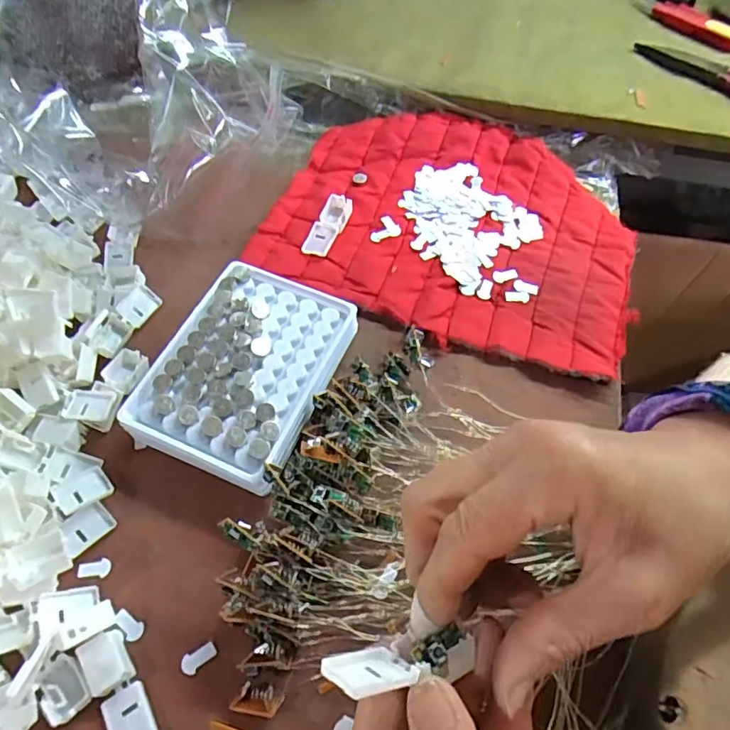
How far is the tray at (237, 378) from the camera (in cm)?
33.5
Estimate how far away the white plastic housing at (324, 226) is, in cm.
40.9
